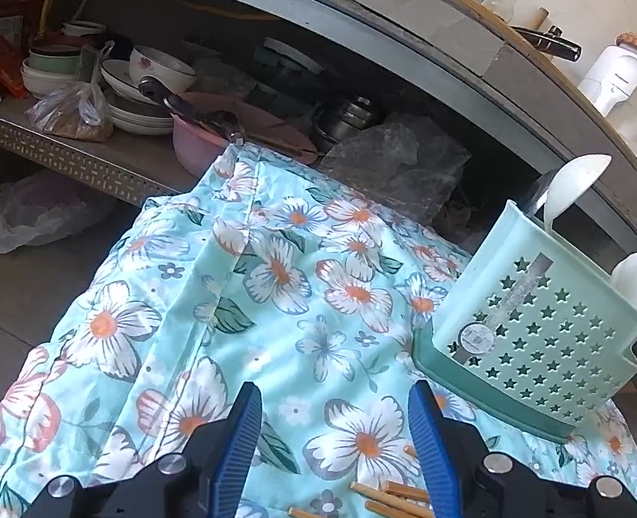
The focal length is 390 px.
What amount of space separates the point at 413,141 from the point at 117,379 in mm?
560

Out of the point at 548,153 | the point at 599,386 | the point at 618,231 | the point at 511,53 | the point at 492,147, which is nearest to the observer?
the point at 599,386

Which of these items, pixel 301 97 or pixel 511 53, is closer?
pixel 511 53

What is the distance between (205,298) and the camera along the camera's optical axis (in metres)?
0.22

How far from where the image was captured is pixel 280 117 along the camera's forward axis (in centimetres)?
81.1

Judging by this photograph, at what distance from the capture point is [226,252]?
245 mm

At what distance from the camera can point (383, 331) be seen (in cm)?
28.6

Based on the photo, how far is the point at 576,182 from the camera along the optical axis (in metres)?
0.19

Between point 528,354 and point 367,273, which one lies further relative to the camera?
point 367,273

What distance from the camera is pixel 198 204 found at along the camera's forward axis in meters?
0.34

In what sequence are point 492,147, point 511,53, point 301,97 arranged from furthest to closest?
1. point 301,97
2. point 492,147
3. point 511,53

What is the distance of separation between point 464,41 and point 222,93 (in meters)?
0.53

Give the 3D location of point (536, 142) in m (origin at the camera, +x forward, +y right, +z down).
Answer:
(0.442, 0.286, -0.163)

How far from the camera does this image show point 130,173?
1.805ft

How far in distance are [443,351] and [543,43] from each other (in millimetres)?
382

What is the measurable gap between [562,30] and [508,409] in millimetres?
1014

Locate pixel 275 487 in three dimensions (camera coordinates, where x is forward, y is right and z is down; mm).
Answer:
(157, -21, 105)

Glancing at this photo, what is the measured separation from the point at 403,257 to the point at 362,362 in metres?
0.15

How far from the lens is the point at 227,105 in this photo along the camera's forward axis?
28.46 inches

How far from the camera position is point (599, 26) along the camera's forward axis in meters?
0.72

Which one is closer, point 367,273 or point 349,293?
point 349,293

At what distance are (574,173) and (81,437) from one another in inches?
11.77

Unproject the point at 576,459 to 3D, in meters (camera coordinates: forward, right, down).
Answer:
(0.264, 0.240, 0.180)
